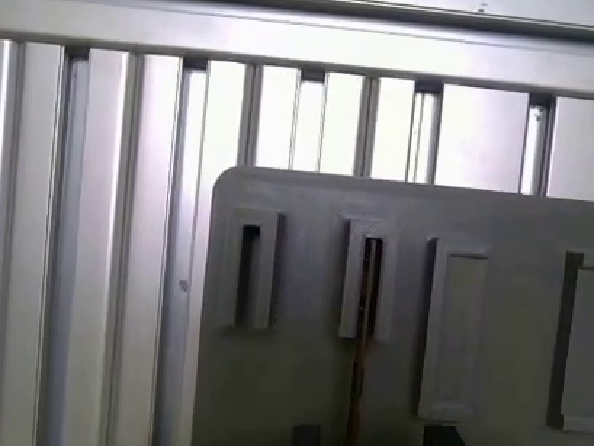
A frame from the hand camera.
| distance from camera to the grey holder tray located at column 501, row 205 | 0.185 m |
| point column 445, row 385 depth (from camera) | 0.179 m |
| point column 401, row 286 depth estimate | 0.184 m |
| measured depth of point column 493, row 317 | 0.184 m |
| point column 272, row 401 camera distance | 0.185 m |
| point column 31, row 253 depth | 0.199 m |
